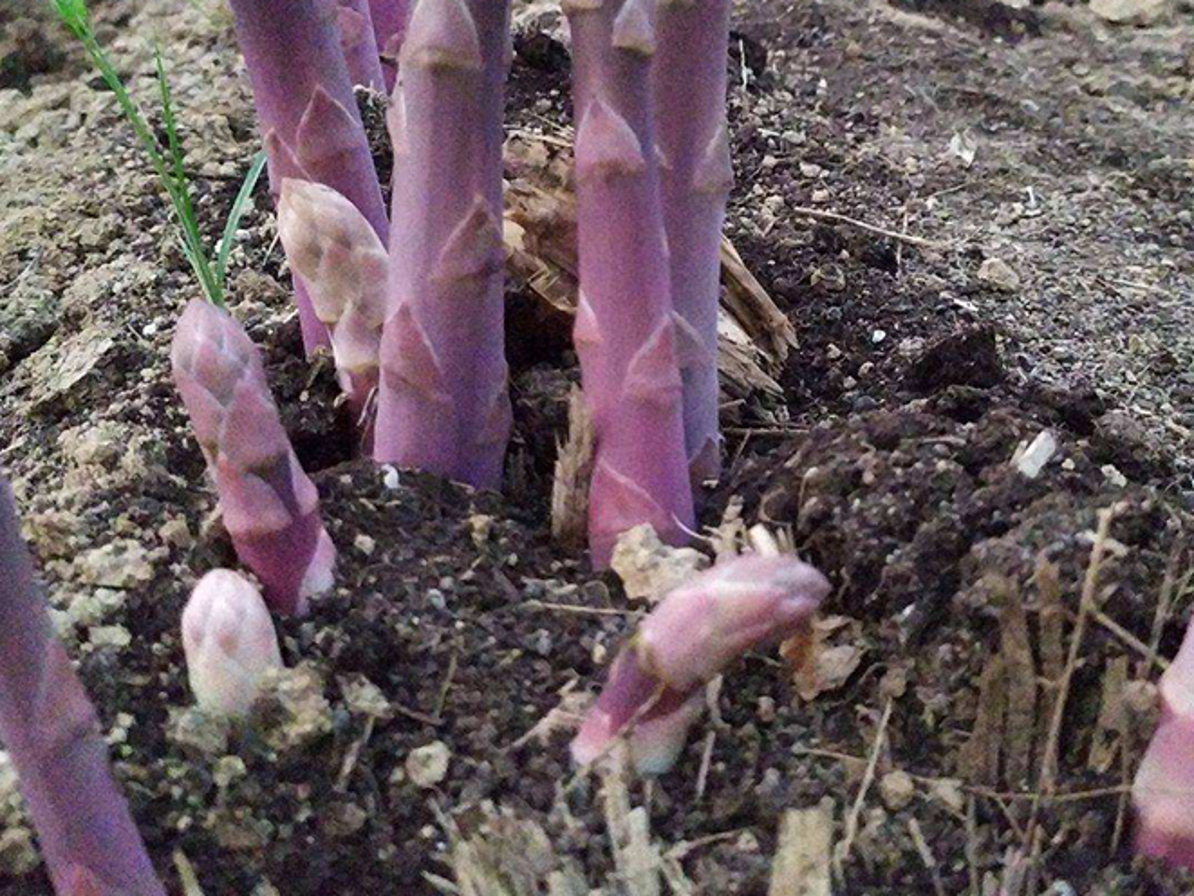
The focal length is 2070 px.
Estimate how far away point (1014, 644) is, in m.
0.400
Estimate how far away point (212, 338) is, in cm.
41.0
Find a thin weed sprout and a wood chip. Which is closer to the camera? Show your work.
Thin weed sprout: pixel (152, 143), depth ≈ 52.1 cm
Wood chip: pixel (573, 476), depth ≈ 45.4 cm
Compare the depths: 45.4 < 52.1
Closer to the camera: wood chip
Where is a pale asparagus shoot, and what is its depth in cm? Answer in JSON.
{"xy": [250, 459], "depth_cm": 40.9}
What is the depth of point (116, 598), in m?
0.429
